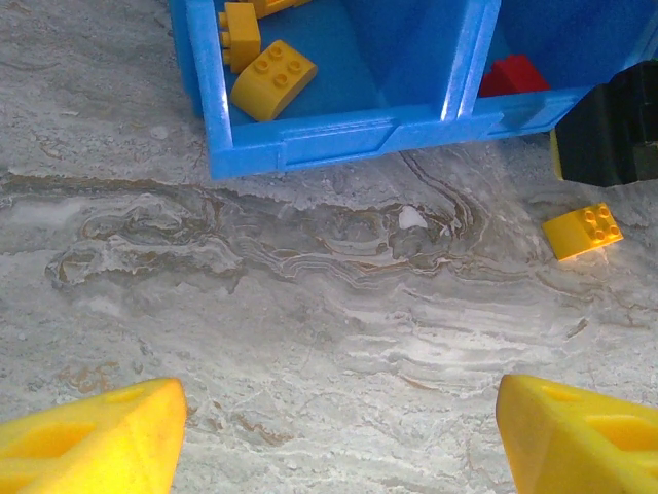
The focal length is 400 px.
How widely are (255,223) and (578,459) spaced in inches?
8.70

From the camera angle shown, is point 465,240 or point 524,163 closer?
point 465,240

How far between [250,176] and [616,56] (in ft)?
0.86

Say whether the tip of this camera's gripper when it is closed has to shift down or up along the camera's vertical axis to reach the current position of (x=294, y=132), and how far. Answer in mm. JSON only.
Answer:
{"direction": "up", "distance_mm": 99}

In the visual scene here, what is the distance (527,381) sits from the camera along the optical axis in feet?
0.27

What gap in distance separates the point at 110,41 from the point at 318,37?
0.490 ft

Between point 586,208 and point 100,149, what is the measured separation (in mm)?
348

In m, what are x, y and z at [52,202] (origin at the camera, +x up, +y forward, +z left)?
(0.026, 0.232, 0.163)

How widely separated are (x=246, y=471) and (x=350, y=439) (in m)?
0.06

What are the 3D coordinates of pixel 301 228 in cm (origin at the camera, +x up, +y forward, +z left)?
(1.2, 26.6, 2.1)

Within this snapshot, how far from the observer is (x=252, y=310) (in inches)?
9.51

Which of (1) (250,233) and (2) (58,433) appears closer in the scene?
(2) (58,433)

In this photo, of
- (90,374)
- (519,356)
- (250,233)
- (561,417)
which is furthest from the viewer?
(519,356)

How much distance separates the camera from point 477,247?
0.973 ft

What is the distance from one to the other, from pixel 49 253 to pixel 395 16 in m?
0.26

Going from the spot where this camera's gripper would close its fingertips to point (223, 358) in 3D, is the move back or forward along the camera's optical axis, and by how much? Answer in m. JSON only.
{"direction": "forward", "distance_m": 0.136}

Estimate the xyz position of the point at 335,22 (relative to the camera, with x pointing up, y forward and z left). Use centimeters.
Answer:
(18.3, 32.6, -0.1)

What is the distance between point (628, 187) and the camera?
0.36 meters

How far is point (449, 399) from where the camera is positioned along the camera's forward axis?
0.835 ft

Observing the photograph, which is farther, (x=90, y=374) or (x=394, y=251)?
(x=394, y=251)

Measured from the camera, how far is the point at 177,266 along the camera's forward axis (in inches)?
9.39

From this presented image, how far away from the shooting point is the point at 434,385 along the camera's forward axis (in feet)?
0.84

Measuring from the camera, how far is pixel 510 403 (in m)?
0.09

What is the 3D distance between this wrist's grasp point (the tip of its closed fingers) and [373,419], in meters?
0.16

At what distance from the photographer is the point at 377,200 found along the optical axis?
0.944ft

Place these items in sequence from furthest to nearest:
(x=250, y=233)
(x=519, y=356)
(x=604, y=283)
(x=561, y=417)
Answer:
(x=604, y=283) > (x=519, y=356) > (x=250, y=233) > (x=561, y=417)

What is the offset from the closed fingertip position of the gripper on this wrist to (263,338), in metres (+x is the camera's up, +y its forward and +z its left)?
(-0.018, 0.145, 0.043)
